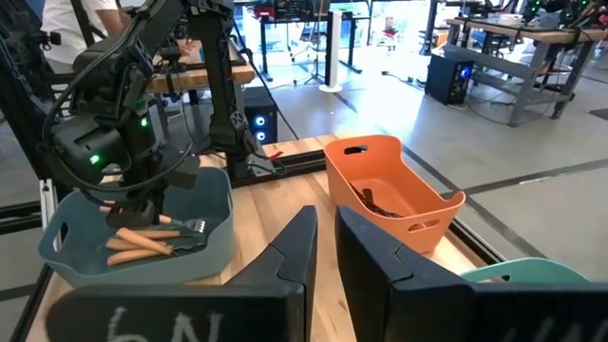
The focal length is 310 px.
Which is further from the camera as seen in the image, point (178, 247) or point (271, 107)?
point (271, 107)

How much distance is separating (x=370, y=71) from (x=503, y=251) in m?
3.653

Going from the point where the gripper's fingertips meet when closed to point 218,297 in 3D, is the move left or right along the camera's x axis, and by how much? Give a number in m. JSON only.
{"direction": "left", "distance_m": 0.020}

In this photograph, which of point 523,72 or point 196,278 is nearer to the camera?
point 196,278

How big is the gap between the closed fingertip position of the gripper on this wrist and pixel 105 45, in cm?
40.4

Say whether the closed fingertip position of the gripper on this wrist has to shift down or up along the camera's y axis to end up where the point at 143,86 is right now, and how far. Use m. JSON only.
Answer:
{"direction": "up", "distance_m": 0.122}

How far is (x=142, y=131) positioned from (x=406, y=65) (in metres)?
4.942

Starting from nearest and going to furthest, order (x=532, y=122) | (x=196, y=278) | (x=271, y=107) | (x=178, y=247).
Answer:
(x=196, y=278), (x=178, y=247), (x=271, y=107), (x=532, y=122)

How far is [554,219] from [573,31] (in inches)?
72.93

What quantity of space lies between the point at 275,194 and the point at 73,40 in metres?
1.530

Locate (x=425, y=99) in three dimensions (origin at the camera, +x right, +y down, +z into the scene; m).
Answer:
(1.481, -0.831, 3.729)

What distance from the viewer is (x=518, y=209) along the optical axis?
1.994 m

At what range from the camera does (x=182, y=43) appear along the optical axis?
5.741 ft

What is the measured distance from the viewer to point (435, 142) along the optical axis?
110.11 inches

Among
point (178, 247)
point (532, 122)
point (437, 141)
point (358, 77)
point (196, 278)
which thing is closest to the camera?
point (196, 278)

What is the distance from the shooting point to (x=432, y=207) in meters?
0.606

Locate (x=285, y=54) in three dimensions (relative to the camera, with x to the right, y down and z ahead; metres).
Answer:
(-0.267, -1.804, 4.924)

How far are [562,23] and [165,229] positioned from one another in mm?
3663

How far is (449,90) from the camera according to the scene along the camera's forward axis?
348.0 cm

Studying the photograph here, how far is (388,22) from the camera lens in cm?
498.0

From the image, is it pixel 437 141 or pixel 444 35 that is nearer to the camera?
pixel 437 141

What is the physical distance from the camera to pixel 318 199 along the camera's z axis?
70.6cm

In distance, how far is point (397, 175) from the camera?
2.345 ft

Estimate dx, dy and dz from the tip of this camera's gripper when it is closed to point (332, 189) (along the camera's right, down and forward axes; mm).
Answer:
(55, 27, 558)

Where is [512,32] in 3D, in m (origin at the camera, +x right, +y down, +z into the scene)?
(1.937, -1.246, 2.826)

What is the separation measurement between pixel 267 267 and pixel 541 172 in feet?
9.687

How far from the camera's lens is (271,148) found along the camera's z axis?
906 millimetres
